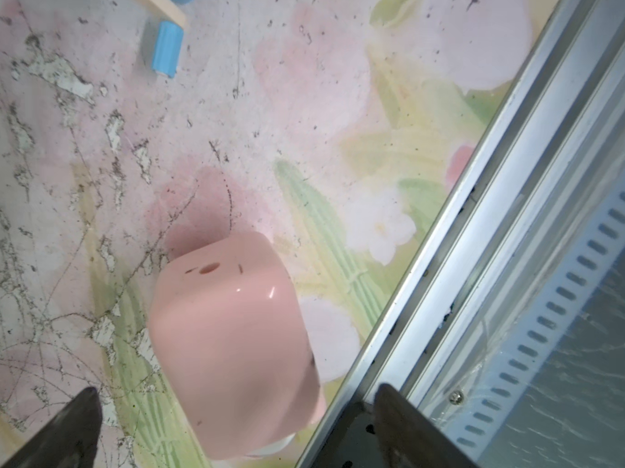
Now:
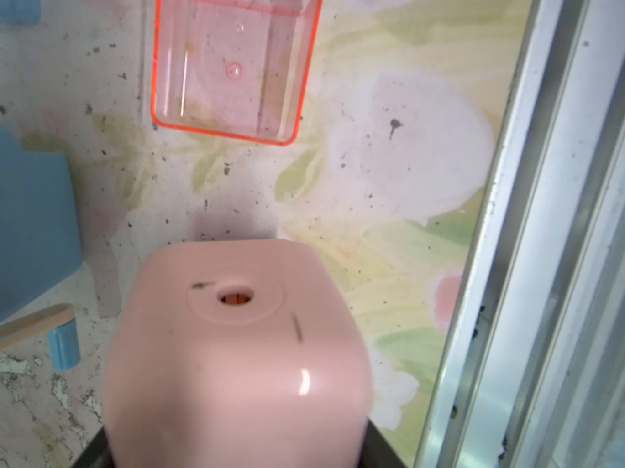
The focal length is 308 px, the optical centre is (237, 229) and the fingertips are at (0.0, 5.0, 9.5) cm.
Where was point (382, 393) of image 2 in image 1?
[388, 230]
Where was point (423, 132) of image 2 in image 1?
[490, 14]
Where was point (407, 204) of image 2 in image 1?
[459, 71]
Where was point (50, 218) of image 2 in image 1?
out of view
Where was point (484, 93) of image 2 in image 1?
[537, 3]
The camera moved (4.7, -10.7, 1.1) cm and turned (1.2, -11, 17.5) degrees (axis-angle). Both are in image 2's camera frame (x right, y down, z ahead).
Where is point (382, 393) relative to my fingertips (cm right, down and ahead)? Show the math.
Match in image 1: (388, 230)
Lens distortion: small
With the camera's turn undone = (388, 230) rotated by (-1.2, 11, -17.5) degrees = (462, 176)
Disparity in y = 176 − 393 = -217 px
Pixels from centre = 176 − 229 = -53 px
Depth = (focal length × move down − pixels from centre × move ahead) / disparity = (308 × (-10.7) − (-53) × 1.1) / (-217) = (-3295.6 − (-58.3)) / (-217) = -3237.3 / (-217) = 14.9 cm
Right of the camera ≈ 7.0 cm
Down from the camera ≈ 7.4 cm
Offset = (right, down, depth) − fingertips = (7.0, 7.4, 14.9) − (0.0, 5.0, 9.5) = (7.0, 2.4, 5.4) cm
Would closing now pinch that exact spot? no
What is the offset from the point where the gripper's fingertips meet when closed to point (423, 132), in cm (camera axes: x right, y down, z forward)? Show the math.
Match in image 1: (490, 14)
Lens distortion: small
With the camera's turn undone = (490, 14) rotated by (-1.2, 11, -17.5) degrees = (505, -99)
Disparity in y = -99 − 132 = -231 px
Pixels from centre = -99 − 229 = -328 px
Depth = (focal length × move down − pixels from centre × move ahead) / disparity = (308 × (-10.7) − (-328) × 1.1) / (-231) = (-3295.6 − (-360.8)) / (-231) = -2934.8 / (-231) = 12.7 cm
Right of the camera ≈ 7.7 cm
Down from the camera ≈ -3.8 cm
Offset = (right, down, depth) − fingertips = (7.7, -3.8, 12.7) − (0.0, 5.0, 9.5) = (7.7, -8.8, 3.2) cm
Would closing now pinch that exact spot? no
